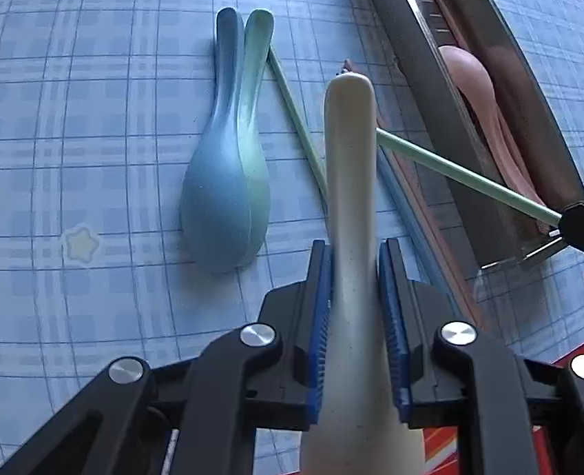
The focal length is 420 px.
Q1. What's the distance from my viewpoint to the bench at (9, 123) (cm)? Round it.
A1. Roughly 18 centimeters from the viewpoint.

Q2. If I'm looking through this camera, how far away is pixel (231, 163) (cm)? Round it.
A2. It's about 20 centimeters away.

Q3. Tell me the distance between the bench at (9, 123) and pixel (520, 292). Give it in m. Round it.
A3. Best guess: 0.33 meters.

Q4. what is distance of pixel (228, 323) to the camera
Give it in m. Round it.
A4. Around 0.20 meters.

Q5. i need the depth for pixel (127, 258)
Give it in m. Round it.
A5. Pixel (127, 258) sits about 0.19 meters away.

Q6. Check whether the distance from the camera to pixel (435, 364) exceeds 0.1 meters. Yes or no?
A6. no

